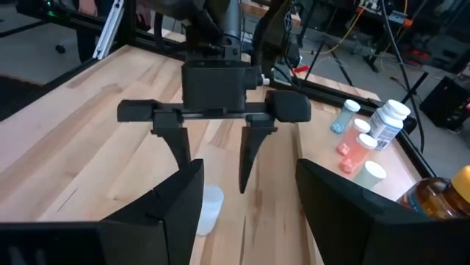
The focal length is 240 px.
(1) If a robot cleared objects in order of distance from the camera, farthest first, would the white cap near 361,125 be cleared before the yellow cap near 460,179?
Solution: yes
(2) Which side border of the image, right or left, has more space between it and the white cap near 361,125?
Solution: left
(3) Stretching a string straight from the camera to each, which of the white cap near 361,125 or the yellow cap near 460,179 needs less string?
Solution: the yellow cap
